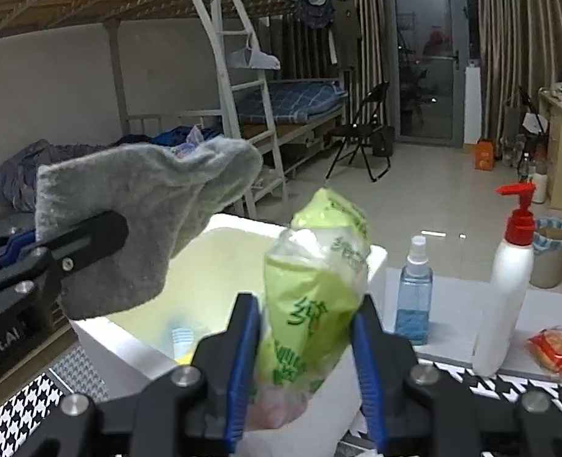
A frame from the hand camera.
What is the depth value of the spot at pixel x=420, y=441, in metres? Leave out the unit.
0.06
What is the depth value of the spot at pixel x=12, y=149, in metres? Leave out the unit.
1.77
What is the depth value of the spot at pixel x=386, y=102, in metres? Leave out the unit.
3.67
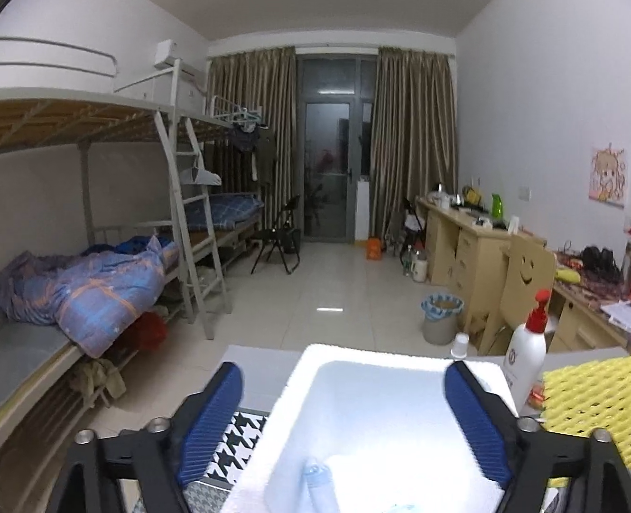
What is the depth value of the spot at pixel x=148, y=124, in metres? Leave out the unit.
1.74
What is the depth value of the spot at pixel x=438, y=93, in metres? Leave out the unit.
3.16
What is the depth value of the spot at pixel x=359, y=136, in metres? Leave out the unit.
3.63
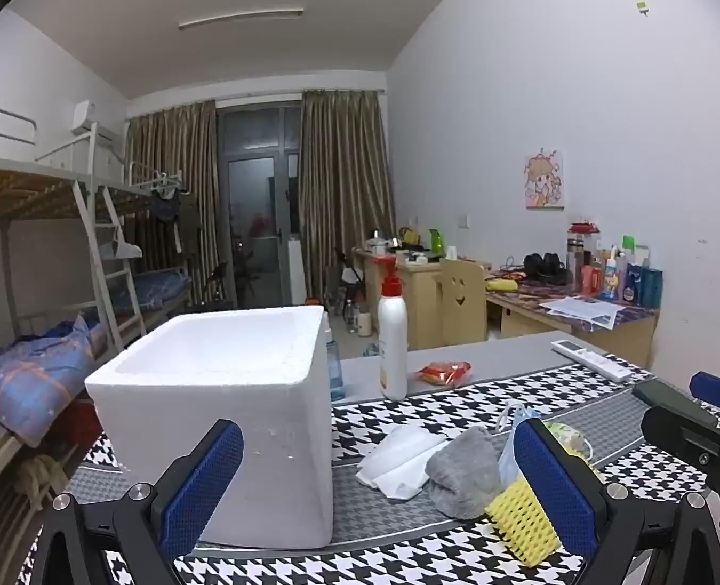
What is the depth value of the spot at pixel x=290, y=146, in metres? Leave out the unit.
3.77
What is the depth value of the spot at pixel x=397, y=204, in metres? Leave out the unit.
3.79
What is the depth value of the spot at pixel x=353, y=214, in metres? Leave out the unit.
3.91
